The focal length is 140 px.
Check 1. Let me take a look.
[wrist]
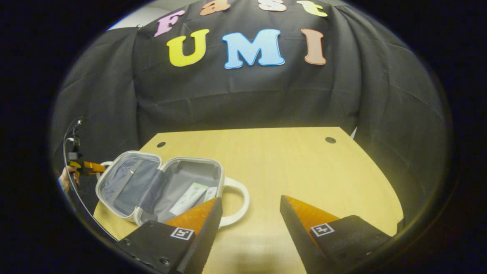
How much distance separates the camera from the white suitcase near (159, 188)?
29.6 centimeters
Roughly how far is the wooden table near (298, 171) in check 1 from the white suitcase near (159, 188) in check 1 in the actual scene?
41.7 centimeters
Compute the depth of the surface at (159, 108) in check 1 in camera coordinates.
76.3 centimeters
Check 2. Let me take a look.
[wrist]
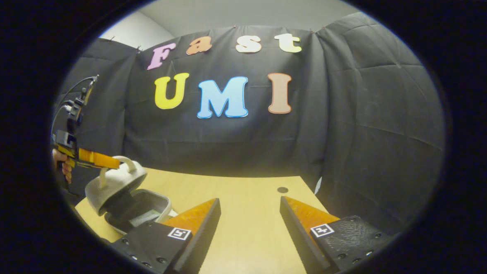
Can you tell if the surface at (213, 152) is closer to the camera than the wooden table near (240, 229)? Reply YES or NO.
NO
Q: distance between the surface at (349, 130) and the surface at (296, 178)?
43.2 centimeters
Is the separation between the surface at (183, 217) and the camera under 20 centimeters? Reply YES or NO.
YES
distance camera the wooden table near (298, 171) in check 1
39.0 centimeters
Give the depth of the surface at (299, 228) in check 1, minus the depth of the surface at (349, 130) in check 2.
-49.0 centimeters
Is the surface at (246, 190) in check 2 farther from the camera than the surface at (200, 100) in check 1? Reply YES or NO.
NO
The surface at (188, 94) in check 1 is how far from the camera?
71.2 centimeters
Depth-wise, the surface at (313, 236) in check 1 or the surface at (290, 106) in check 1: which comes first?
The surface at (313, 236) in check 1
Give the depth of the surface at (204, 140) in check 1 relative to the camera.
61.1 centimeters
